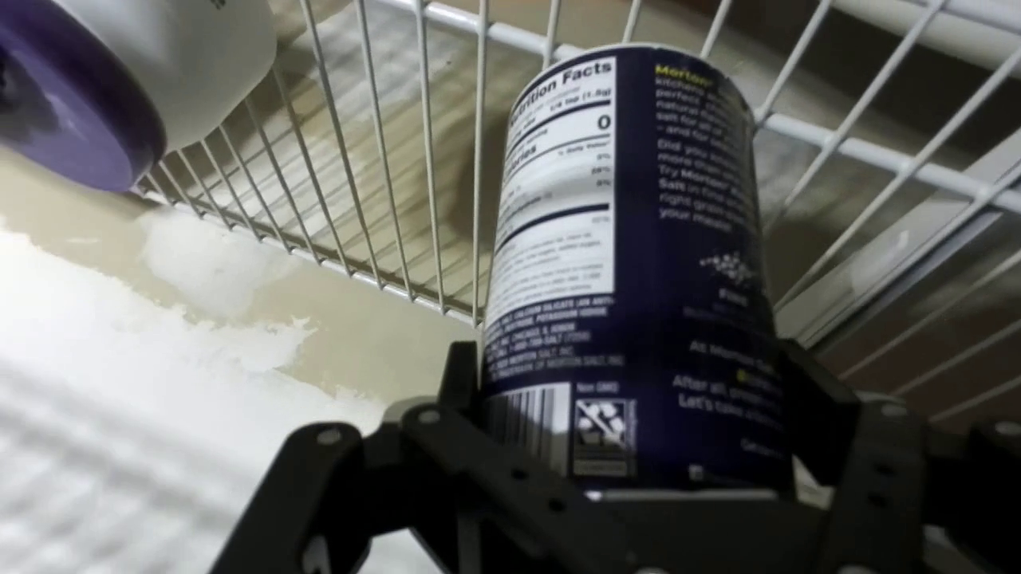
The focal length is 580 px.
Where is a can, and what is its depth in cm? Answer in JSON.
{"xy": [632, 391], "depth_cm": 12.1}
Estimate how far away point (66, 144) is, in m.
0.213
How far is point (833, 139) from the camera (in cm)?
19.1
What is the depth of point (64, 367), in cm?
41.1
